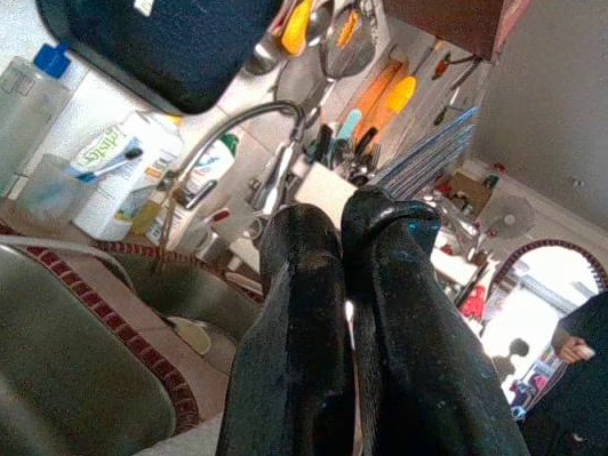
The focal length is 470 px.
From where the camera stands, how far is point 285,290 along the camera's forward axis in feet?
0.231

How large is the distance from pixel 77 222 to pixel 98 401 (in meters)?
0.270

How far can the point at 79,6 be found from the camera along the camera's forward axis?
1.560ft

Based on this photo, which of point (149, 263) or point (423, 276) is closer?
point (423, 276)

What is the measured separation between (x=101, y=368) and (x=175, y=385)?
0.085m

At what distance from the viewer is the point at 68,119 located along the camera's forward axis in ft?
1.955

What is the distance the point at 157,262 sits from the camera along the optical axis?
2.572 feet

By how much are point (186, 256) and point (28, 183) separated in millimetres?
356

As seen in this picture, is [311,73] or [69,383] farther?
[311,73]

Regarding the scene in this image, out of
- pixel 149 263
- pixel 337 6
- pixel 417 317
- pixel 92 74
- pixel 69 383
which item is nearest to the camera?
pixel 417 317

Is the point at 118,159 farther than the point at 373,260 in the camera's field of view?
Yes

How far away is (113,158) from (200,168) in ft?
0.812

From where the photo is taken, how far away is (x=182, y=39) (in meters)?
0.579

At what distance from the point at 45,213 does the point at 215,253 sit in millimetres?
448

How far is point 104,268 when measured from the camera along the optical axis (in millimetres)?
592

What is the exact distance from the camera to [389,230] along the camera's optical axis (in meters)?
0.090

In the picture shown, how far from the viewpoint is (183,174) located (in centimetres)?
79.4

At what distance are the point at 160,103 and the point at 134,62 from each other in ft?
0.265

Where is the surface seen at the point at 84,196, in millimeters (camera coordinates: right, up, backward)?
(-283, 41, -593)

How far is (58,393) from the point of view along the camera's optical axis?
1.636ft

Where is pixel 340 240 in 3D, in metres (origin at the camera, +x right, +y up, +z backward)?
(0.008, -0.003, -0.100)

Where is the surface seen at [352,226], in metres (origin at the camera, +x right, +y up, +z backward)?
(0.010, 0.000, -0.093)

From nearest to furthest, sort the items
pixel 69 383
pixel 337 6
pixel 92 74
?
pixel 69 383
pixel 92 74
pixel 337 6
